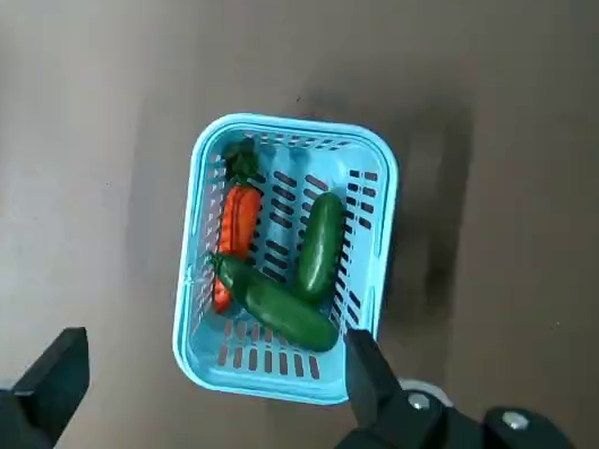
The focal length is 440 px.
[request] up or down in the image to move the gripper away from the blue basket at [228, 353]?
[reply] up
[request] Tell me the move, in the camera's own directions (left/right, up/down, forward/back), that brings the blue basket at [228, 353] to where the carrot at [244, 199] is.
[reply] right: 1.8 cm; up: 16.9 cm; forward: 5.2 cm
